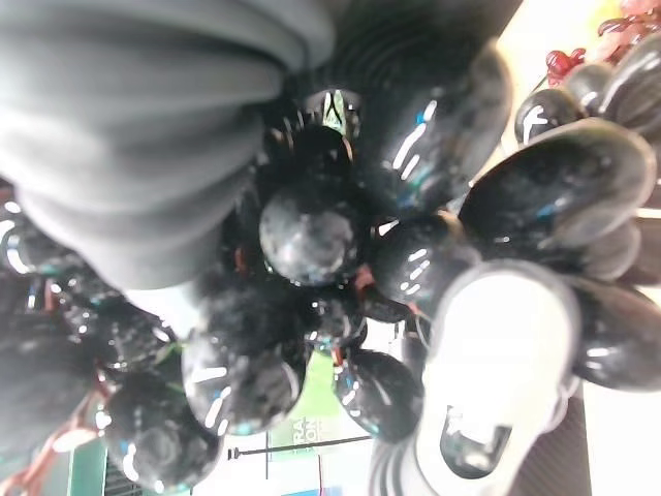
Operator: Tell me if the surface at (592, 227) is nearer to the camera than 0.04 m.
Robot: no
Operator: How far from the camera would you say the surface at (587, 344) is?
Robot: Approximately 0.068 m.
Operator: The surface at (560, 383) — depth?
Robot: It's 0.063 m away.
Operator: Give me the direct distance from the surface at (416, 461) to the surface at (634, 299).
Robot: About 0.058 m, straight-line.
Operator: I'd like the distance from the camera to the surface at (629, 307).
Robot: Roughly 0.067 m from the viewpoint.
